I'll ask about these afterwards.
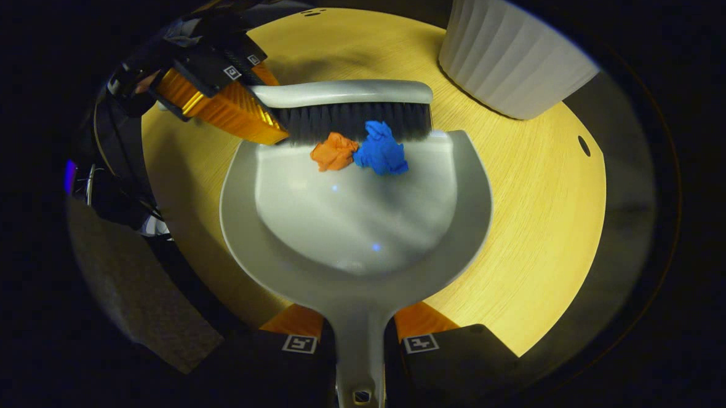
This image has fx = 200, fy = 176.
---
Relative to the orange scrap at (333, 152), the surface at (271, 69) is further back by 66 mm.
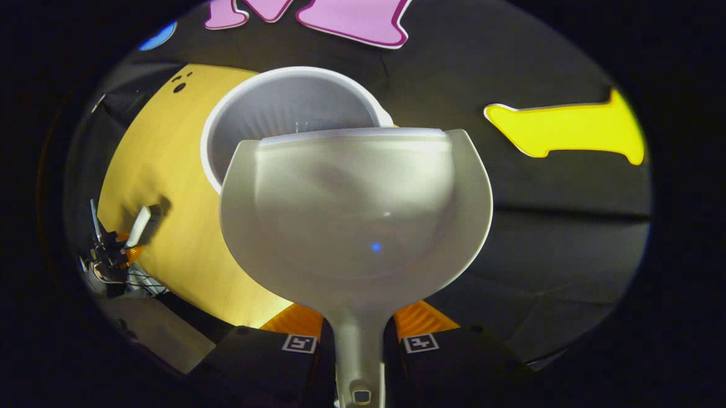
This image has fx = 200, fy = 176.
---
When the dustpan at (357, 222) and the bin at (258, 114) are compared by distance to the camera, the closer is the dustpan.
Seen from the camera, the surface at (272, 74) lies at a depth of 196 mm.
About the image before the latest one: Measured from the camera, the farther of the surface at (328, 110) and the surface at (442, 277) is the surface at (328, 110).
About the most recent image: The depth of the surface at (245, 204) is 150 mm.
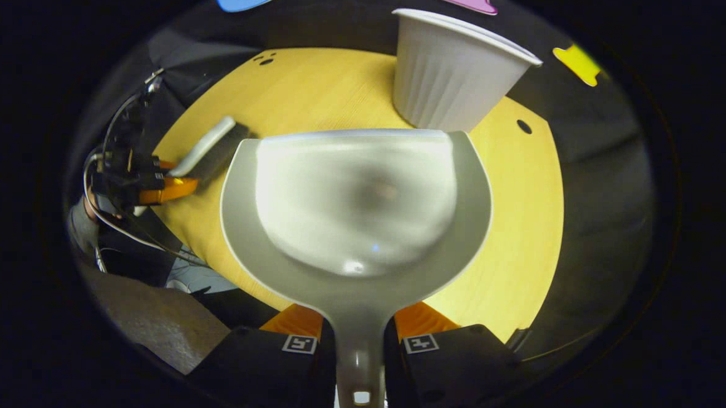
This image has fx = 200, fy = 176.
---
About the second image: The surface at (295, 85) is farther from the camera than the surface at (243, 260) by 117 mm.
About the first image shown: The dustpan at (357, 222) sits 162 mm from the camera.
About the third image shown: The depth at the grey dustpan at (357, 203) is 164 mm.
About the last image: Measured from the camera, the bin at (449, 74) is 187 mm away.
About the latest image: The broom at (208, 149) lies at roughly 225 mm from the camera.
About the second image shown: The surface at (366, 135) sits 164 mm from the camera.
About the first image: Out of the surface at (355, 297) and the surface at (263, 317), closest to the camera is the surface at (355, 297).
